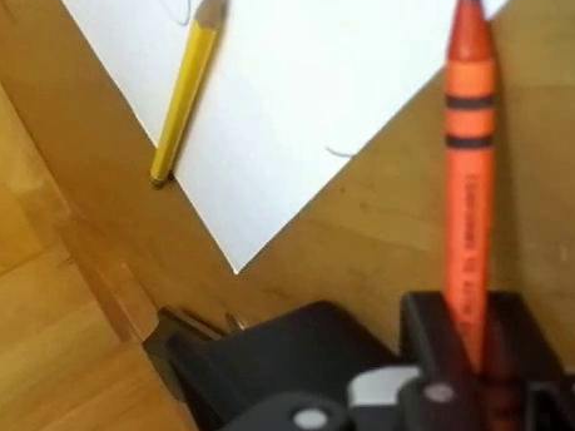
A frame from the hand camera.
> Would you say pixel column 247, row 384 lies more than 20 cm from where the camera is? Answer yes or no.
yes
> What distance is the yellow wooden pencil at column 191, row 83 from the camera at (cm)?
27.9 cm
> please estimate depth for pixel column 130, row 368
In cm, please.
61.7 cm
